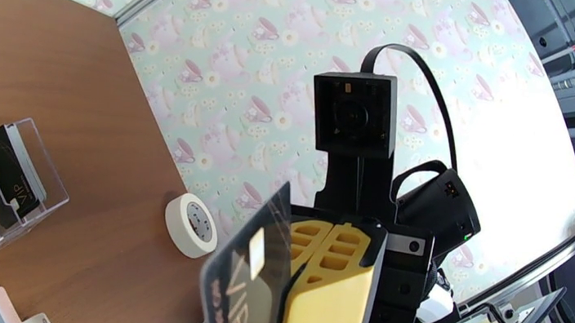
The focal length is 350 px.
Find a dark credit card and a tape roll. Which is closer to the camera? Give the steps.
Dark credit card: at (245, 276), depth ≈ 7.4 cm
Tape roll: at (193, 210), depth ≈ 62.9 cm
Compare the depths: 7.4 < 62.9
Closer to the camera: dark credit card
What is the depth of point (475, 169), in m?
0.607
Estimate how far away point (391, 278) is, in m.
0.165
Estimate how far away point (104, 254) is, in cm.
41.7
